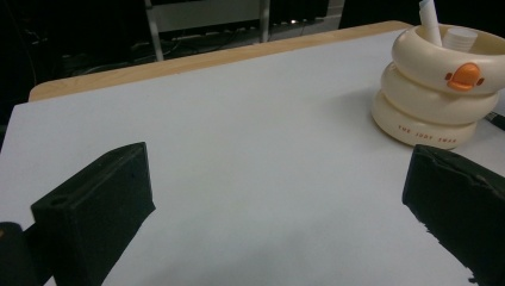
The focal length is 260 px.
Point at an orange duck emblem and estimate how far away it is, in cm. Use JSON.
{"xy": [465, 75], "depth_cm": 20.3}
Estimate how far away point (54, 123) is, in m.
0.285
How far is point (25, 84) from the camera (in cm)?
109.9
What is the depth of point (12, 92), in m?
1.080
